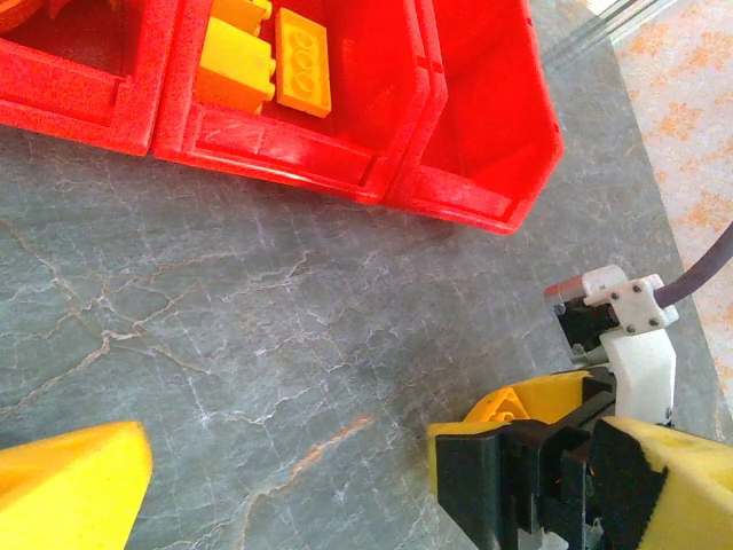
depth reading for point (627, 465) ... 8.0 cm
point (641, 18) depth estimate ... 68.4 cm
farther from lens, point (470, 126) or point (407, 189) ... point (470, 126)
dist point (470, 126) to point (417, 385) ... 20.7 cm
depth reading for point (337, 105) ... 28.5 cm
